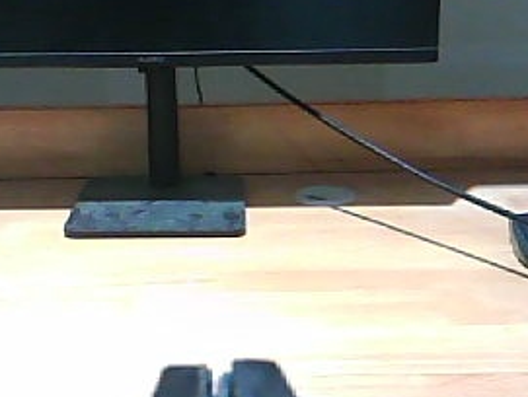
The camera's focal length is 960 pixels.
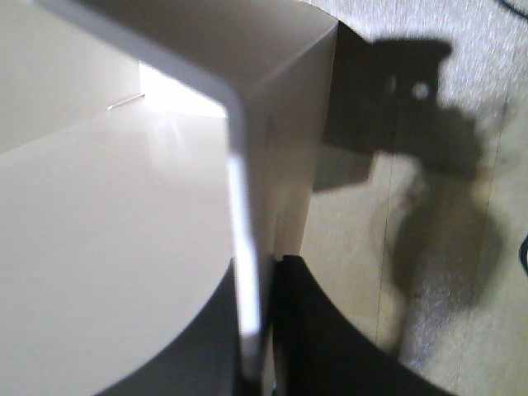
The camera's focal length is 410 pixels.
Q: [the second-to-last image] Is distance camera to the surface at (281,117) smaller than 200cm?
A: yes
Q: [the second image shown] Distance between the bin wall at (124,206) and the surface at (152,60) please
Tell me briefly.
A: Looks like 25.4cm.
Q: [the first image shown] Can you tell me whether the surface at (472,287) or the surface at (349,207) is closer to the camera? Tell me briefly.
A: Should be the surface at (472,287).
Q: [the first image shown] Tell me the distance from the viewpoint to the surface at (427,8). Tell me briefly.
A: Close to 90.4cm.
